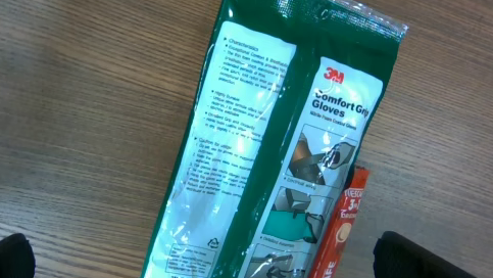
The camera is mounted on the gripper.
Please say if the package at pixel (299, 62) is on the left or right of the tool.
Right
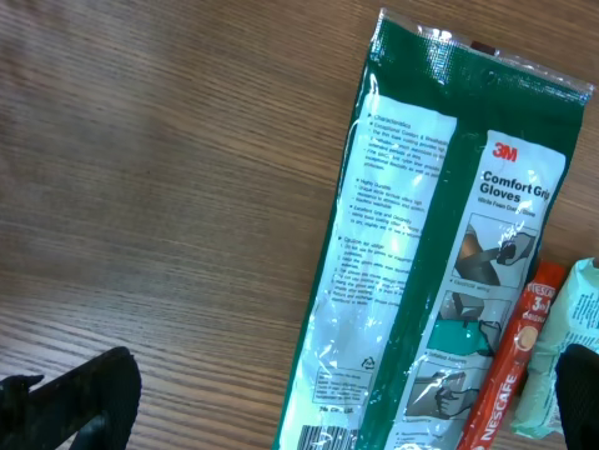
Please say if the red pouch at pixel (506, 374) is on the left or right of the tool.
Right
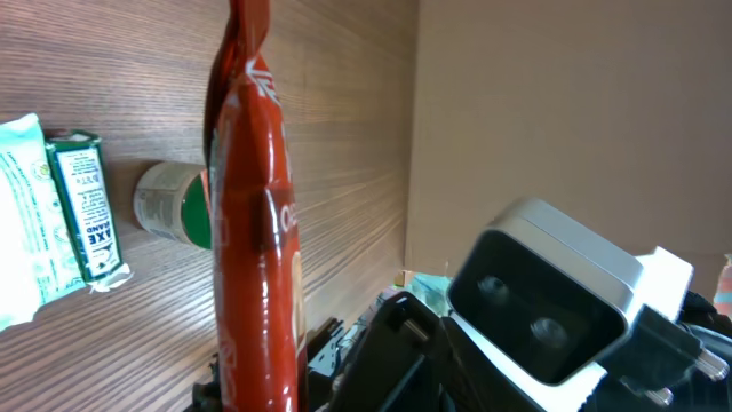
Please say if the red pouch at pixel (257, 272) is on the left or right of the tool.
Left
